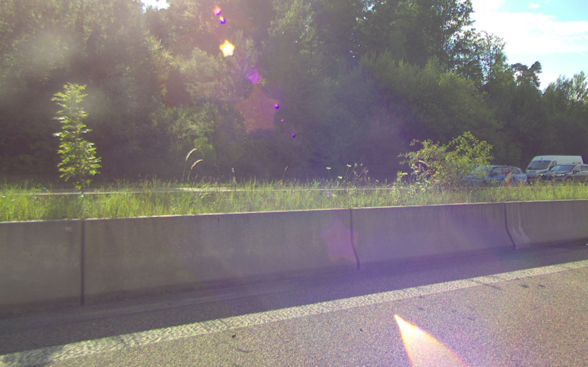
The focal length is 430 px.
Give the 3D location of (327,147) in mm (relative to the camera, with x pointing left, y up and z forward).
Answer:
(-2539, 2624, 32623)

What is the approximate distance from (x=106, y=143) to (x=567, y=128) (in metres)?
48.4

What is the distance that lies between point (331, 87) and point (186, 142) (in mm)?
14020

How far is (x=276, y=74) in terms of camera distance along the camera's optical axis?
31.9 metres

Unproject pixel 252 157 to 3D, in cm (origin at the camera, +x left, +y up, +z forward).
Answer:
(272, 172, 2891)

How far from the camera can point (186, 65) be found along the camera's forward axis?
136 ft

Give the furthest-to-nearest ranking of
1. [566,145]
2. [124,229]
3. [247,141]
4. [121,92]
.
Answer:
[566,145] → [247,141] → [121,92] → [124,229]

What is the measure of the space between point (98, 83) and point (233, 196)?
18009 millimetres

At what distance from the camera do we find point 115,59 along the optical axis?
24.3 metres

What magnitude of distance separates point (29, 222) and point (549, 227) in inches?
347

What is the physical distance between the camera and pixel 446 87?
1446 inches

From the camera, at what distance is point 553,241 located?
8423 mm

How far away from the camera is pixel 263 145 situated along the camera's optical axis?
1174 inches

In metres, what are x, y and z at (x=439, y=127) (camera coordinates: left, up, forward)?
(-11.69, 4.36, 34.06)

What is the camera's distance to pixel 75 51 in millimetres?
24366

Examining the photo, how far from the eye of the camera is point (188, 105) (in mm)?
35558

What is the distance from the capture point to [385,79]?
34.9m

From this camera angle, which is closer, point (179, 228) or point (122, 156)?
point (179, 228)

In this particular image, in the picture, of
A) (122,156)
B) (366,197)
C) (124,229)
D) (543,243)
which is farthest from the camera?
(122,156)

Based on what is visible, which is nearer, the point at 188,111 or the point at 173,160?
the point at 173,160

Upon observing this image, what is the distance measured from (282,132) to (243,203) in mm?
24850

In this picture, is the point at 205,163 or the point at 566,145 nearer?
the point at 205,163

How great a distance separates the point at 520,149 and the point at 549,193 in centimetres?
3911
